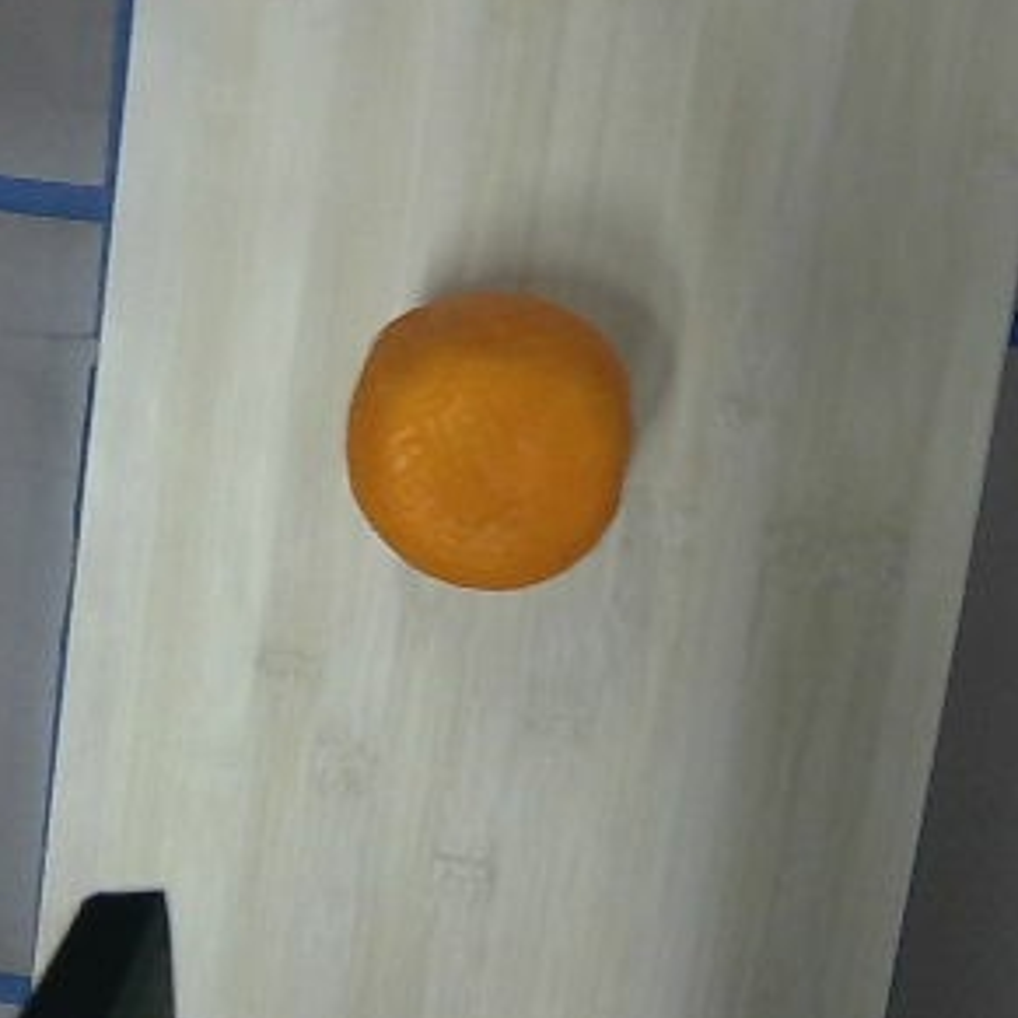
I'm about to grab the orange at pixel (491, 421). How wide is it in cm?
6.5
